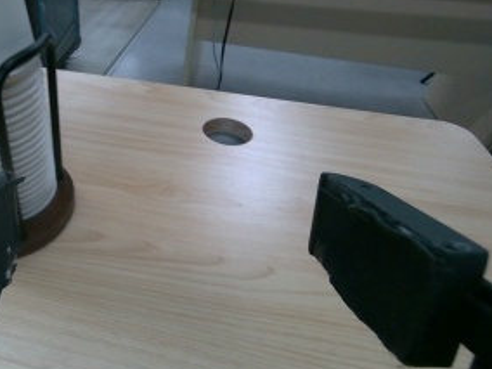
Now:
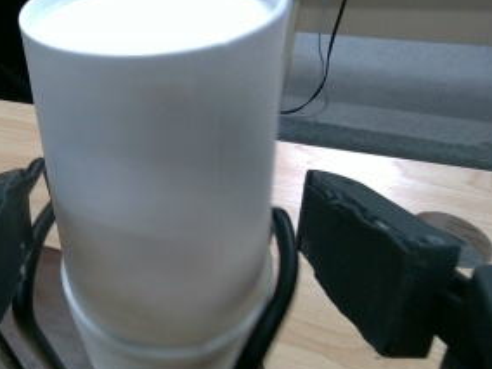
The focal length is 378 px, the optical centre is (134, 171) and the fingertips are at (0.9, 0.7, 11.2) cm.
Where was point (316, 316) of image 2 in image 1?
[123, 170]
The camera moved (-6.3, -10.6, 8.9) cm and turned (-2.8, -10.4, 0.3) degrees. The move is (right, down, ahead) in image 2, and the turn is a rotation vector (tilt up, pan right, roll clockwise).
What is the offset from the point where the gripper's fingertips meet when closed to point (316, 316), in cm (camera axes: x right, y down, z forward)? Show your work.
In image 1: (123, 170)
Lens distortion: small
Corrected for the turn = (123, 170) rotated by (2.8, 10.4, -0.3) degrees = (192, 151)
Shift in y = 151 − 316 = -165 px
Pixels from centre = 151 − 171 = -20 px
Depth = (focal length × move down − pixels from centre × move ahead) / shift = (378 × (-10.6) − (-20) × 8.9) / (-165) = (-4006.8 − (-178)) / (-165) = -3828.8 / (-165) = 23.2 cm
Right of the camera ≈ 11.3 cm
Down from the camera ≈ 9.0 cm
Offset = (right, down, depth) − fingertips = (11.3, 9.0, 23.2) − (0.9, 0.7, 11.2) = (10.4, 8.3, 12.0) cm
Would the fingertips close on that exact spot? no
